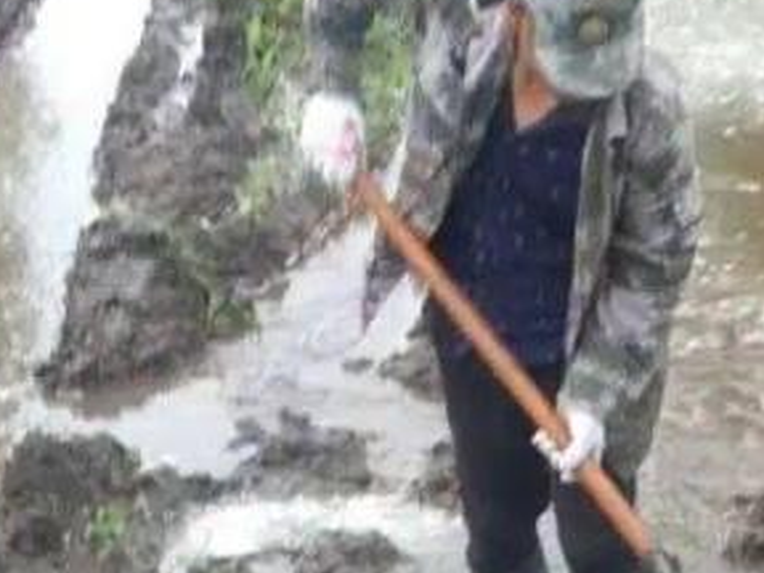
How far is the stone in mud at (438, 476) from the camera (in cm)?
539.1
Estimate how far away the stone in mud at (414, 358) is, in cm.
603.5
